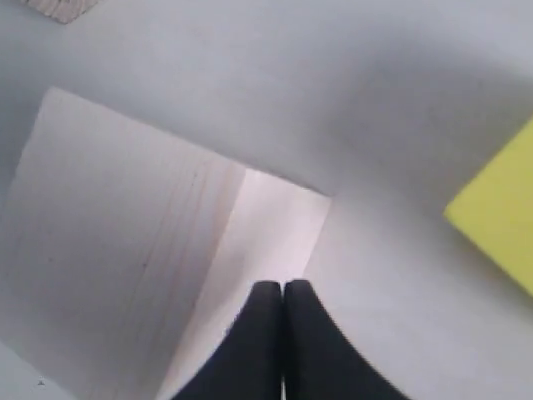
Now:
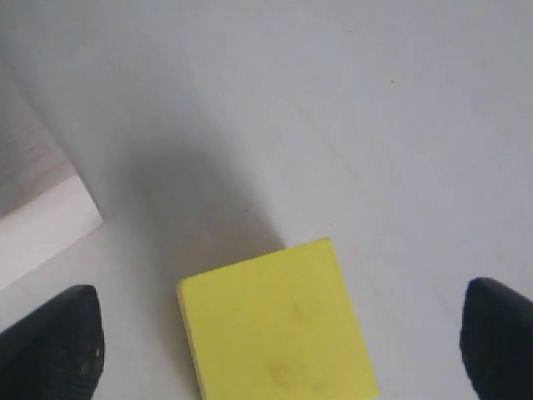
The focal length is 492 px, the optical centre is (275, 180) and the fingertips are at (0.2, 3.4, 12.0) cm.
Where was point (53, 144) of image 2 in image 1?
[212, 155]
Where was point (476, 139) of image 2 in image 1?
out of view
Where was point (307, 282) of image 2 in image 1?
out of view
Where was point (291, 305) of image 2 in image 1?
out of view
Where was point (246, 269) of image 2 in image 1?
[524, 141]
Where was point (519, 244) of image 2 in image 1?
out of view
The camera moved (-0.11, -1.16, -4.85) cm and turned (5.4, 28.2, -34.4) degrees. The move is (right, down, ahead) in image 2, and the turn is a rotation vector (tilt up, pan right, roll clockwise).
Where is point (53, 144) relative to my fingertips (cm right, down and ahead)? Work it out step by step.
In image 1: (212, 155)
Lens distortion: small
Without the rotation = (212, 155) rotated by (-5.4, -28.2, 34.4) degrees = (-39, 81)
Shift in x = -39 - 53 = -92 px
Pixels from centre = -39 - 275 = -314 px
Depth = (focal length * move right - pixels from centre * move ahead) / shift = (492 * (-0.11) - (-314) * (-4.85)) / (-92) = (-54.12 - 1522.9) / (-92) = -1577.02 / (-92) = 17.1 cm
Right of the camera = (x - centre x) * depth / focal length = (53 - 275) * 17.1 / 492 = -7.7 cm
Down from the camera = (y - centre y) * depth / focal length = (144 - 180) * 17.1 / 492 = -1.3 cm
From the fingertips = (right, down, depth) - fingertips = (-7.7, -1.3, 17.1) - (0.2, 3.4, 12.0) = (-7.9, -4.7, 5.1) cm
Would closing now pinch that exact spot? no
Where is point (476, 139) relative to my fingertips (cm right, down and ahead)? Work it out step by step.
In image 1: out of view, so can't triangulate
Estimated depth ~ 29.4 cm
Right of the camera = (x - centre x) * depth / focal length = (476 - 275) * 29.4 / 492 = 12.0 cm
Down from the camera = (y - centre y) * depth / focal length = (139 - 180) * 29.4 / 492 = -2.4 cm
From the fingertips = (right, down, depth) - fingertips = (12.0, -2.4, 29.4) - (0.2, 3.4, 12.0) = (11.8, -5.8, 17.4) cm
Would closing now pinch that exact spot? no
